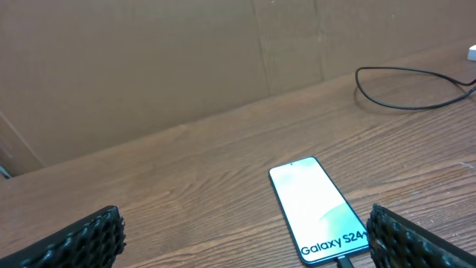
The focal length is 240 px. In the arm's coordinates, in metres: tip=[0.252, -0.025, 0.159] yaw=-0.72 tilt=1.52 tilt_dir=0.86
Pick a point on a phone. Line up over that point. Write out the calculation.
Phone: at (326, 226)
Going straight down, the gripper lands: below the picture
Error right in the picture ≈ 0.061 m
Error up in the picture ≈ 0.114 m
Picture right, in the arm's axes = (cos(yaw), sin(yaw)) = (cos(-0.72), sin(-0.72)) = (0.752, -0.659)
Picture up, in the arm's axes = (-sin(yaw), cos(yaw)) = (0.659, 0.752)
Move = error right · picture right + error up · picture up = 0.061 · (0.752, -0.659) + 0.114 · (0.659, 0.752) = (0.121, 0.046) m
Goal = tip + move = (0.252, -0.025) + (0.121, 0.046) = (0.373, 0.021) m
Distance to move = √(0.121² + 0.046²) = 0.129 m
Lined up before the move (within 0.02 m)? 0.129 ≥ 0.02, so no
